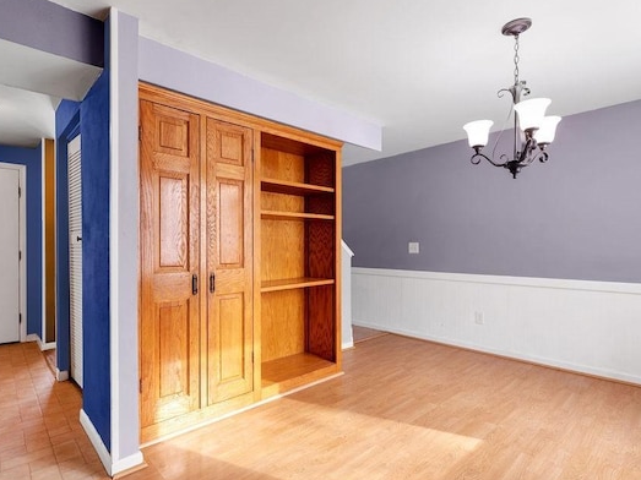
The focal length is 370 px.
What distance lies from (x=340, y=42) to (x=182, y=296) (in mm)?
1841

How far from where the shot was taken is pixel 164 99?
2.19 meters

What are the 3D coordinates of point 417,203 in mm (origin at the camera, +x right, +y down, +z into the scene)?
(1199, -452, 4703)

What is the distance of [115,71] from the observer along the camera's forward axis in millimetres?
1806

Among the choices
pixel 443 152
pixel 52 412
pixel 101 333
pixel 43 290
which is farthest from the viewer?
pixel 443 152

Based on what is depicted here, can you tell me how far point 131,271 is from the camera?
1865 mm

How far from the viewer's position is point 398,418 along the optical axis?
255cm

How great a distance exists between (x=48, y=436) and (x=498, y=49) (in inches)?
145

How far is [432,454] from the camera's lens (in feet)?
6.95

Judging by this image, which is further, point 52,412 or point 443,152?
point 443,152

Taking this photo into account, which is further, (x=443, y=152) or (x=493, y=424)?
(x=443, y=152)

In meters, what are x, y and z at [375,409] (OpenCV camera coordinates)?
(0.39, 1.23, 2.67)

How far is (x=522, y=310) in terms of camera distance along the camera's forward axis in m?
3.89

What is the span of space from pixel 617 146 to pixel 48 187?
543 centimetres

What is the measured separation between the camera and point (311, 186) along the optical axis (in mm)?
3169

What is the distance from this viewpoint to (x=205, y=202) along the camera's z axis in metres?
2.38

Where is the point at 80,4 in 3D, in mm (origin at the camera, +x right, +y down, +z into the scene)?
(-1183, -1158, 1743)

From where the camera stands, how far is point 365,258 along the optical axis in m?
5.23

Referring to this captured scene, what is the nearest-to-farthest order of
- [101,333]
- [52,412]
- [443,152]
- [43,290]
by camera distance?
[101,333] → [52,412] → [43,290] → [443,152]

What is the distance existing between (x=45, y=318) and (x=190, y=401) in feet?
8.37

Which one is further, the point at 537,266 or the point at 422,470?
the point at 537,266

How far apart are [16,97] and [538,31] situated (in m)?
3.60

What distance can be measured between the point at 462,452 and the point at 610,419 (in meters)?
1.27
